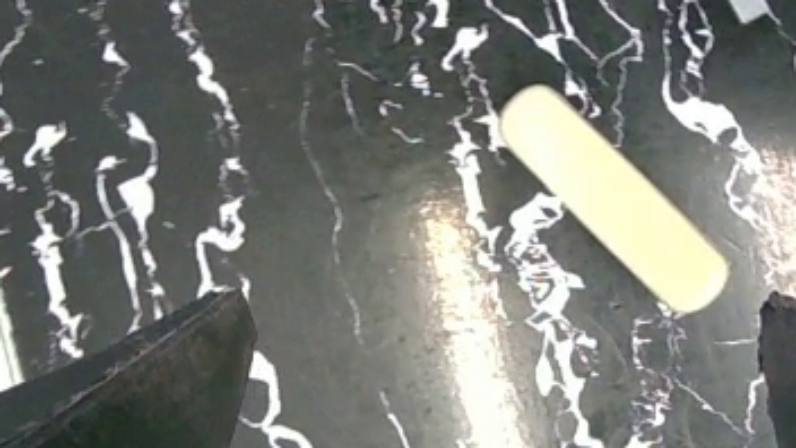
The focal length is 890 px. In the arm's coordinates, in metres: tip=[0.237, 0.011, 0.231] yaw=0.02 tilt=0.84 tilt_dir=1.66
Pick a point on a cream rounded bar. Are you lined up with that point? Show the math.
Cream rounded bar: at (600, 184)
Going straight down, the gripper lands at: (542, 223)
Error right in the picture ≈ 0.023 m
Error up in the picture ≈ 0.018 m
Picture right, in the arm's axes = (cos(yaw), sin(yaw)) = (cos(0.02), sin(0.02)) = (1.000, 0.020)
Picture up, in the arm's axes = (-sin(yaw), cos(yaw)) = (-0.020, 1.000)
Move = error right × picture right + error up × picture up = 0.023 × (1.000, 0.020) + 0.018 × (-0.020, 1.000) = (0.023, 0.018) m
Target = tip + move = (0.237, 0.011) + (0.023, 0.018) = (0.260, 0.029) m
Distance to move = √(0.023² + 0.018²) = 0.029 m
Lined up (within 0.02 m)? 0.029 ≥ 0.02, so no
